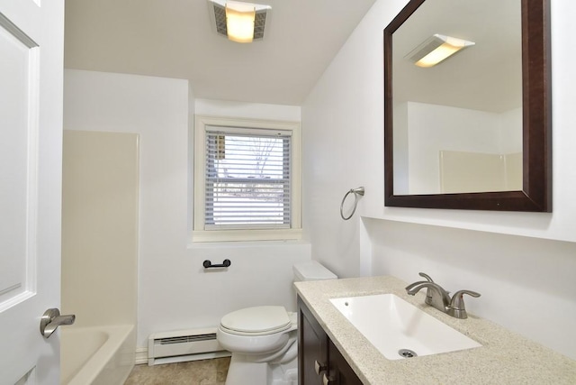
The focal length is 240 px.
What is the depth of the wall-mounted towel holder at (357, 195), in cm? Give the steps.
Opposite edges: (360, 186), (343, 220)
True span ≈ 21.4 cm
Span in the image = √((360 - 343)² + (220 - 186)²) = 38 px
Distance from the camera = focal length × true span / span in the image = 240 × 21.4 / 38 = 135.2 cm
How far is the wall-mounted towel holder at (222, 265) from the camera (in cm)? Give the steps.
Opposite edges: (202, 264), (231, 263)
True span ≈ 24.0 cm
Span in the image = √((231 - 202)² + (264 - 263)²) = 29 px
Distance from the camera = focal length × true span / span in the image = 240 × 24.0 / 29 = 198.6 cm
